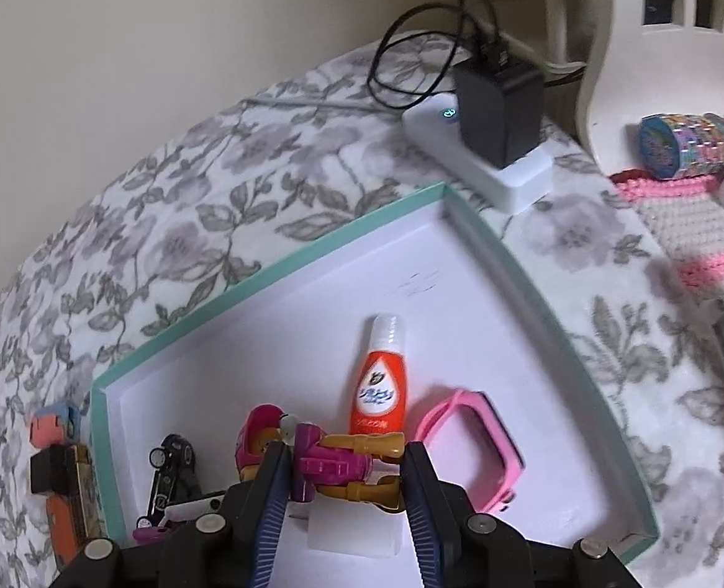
Query: How far away does pixel x=138, y=209 sit from the point where this was shot?
Result: 37.0 cm.
Query: How far away does pixel x=492, y=487 sit from the point where this was shot?
Result: 16.6 cm.
Query: How far away does pixel x=616, y=186 sit from the point where this was shot?
Result: 24.1 cm.
Query: How far away does pixel x=544, y=570 sit from the point where this was shot?
Result: 5.9 cm.
Query: How far away does pixel x=115, y=365 sit from the point where this was shot?
Result: 23.3 cm.
